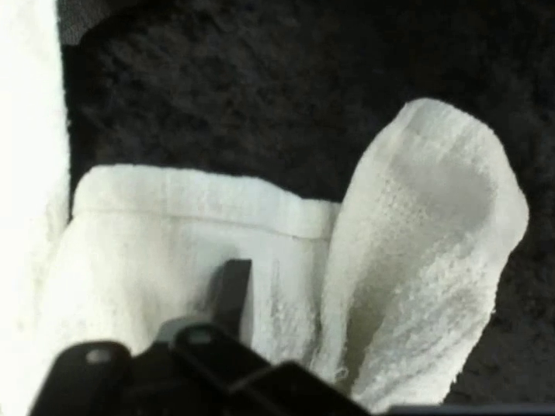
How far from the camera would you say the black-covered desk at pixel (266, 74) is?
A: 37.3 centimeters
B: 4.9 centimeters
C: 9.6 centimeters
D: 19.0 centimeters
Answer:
D
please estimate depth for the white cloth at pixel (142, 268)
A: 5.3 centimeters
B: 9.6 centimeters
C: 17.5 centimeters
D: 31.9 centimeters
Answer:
C
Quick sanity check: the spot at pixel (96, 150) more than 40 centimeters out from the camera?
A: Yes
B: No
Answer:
B
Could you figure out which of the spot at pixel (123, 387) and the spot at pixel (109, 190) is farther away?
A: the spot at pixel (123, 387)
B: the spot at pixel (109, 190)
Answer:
B
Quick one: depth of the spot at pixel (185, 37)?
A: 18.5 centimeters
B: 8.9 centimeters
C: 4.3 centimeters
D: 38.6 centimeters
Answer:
A
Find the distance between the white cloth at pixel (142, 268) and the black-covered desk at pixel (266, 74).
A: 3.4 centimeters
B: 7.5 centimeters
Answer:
B
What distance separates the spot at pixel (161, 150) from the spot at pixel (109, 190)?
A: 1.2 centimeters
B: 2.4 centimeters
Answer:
B
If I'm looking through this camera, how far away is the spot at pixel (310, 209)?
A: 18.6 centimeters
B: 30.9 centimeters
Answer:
A
